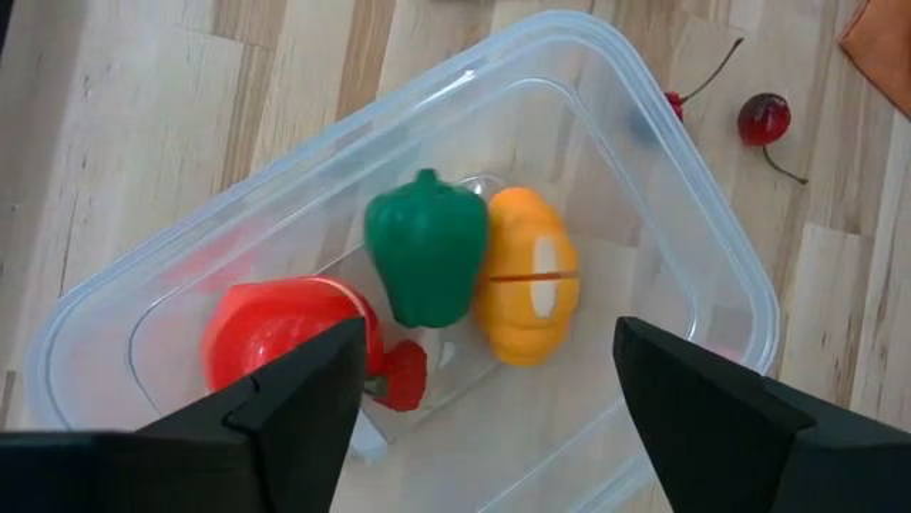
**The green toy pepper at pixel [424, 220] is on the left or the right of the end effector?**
I'm going with left.

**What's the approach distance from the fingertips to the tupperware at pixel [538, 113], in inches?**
About 4.9 in, forward only.

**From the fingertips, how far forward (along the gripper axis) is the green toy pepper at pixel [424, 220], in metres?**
0.053 m from the fingertips.

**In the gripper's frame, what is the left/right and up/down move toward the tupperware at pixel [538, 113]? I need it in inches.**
Shift 1.0 in right and 1.8 in up.

